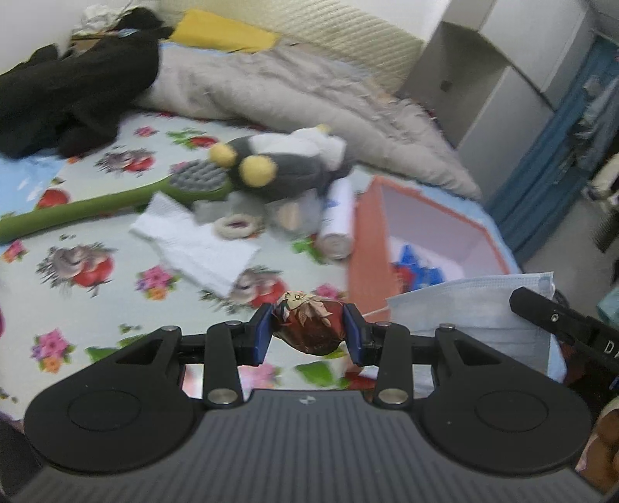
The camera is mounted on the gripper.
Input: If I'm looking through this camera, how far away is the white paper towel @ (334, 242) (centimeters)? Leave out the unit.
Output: 48.2
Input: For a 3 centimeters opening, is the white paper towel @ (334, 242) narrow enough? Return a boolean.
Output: false
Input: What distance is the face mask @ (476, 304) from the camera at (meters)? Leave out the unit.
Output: 0.179
